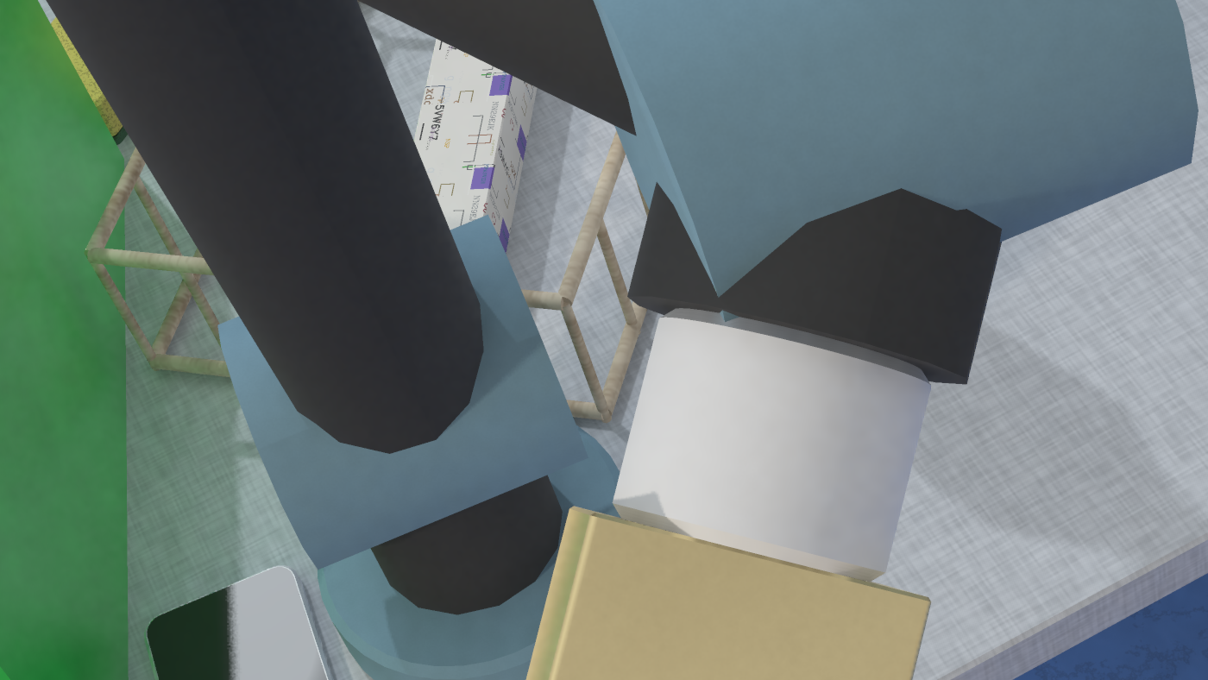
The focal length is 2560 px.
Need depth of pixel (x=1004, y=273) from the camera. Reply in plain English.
Approximately 118.4 centimeters.
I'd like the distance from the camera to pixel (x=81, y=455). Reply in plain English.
Pixel (x=81, y=455) sits about 115.9 centimeters away.
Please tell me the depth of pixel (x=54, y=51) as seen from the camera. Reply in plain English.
It's roughly 127.0 centimeters from the lens.
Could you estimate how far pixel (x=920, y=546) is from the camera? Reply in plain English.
Its depth is about 110.5 centimeters.
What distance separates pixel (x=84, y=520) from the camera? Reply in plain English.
114.1 centimeters from the camera.
